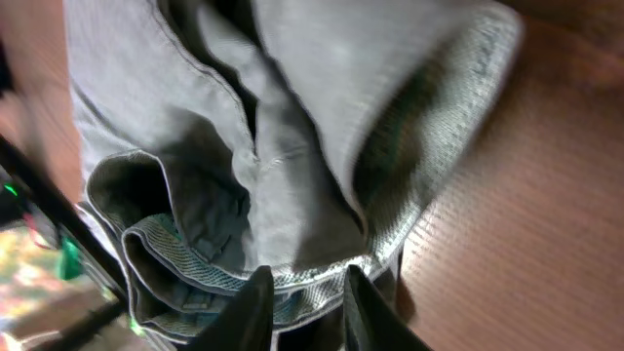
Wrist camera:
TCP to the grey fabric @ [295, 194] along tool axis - 0.031 metres
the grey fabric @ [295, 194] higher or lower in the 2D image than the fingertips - higher
